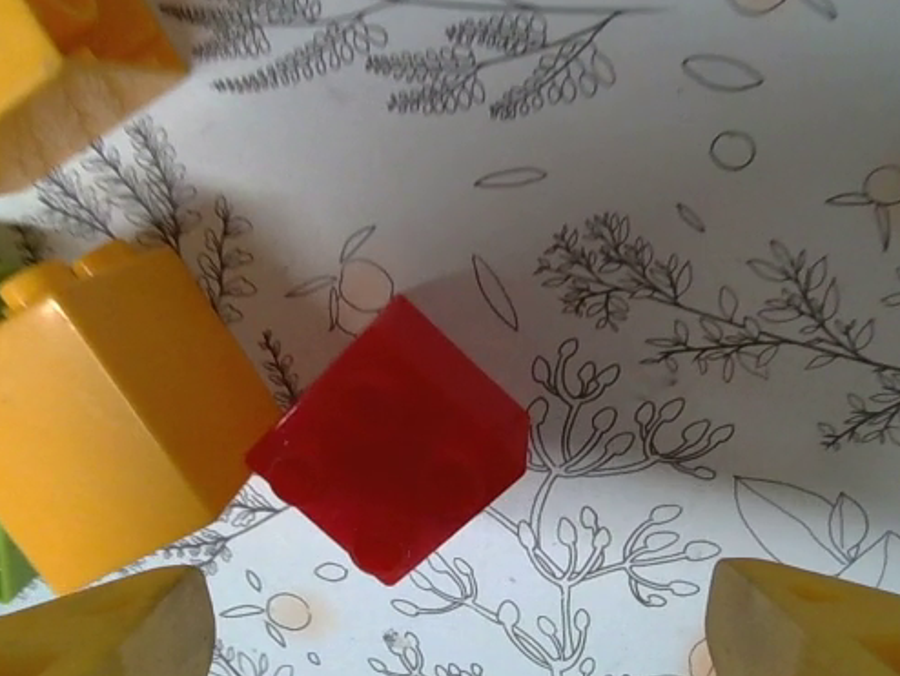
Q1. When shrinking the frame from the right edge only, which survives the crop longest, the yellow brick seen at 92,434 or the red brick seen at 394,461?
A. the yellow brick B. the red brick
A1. A

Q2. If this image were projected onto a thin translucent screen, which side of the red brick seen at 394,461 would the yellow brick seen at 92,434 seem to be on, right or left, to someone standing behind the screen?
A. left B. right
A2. B

